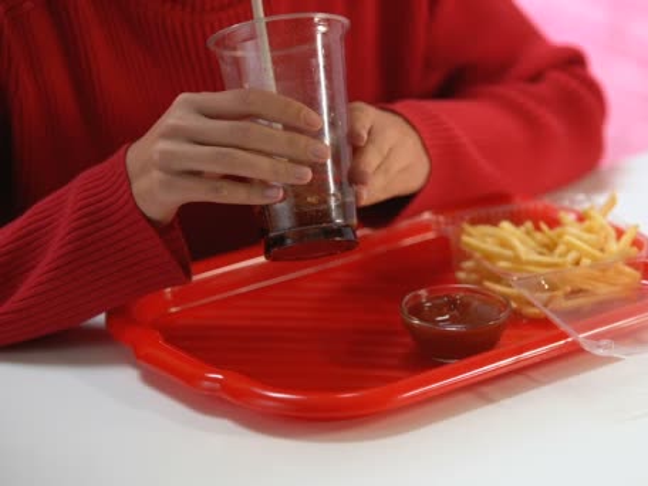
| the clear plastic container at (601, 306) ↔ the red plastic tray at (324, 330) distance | 183 mm. |
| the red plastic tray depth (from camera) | 890 mm. |
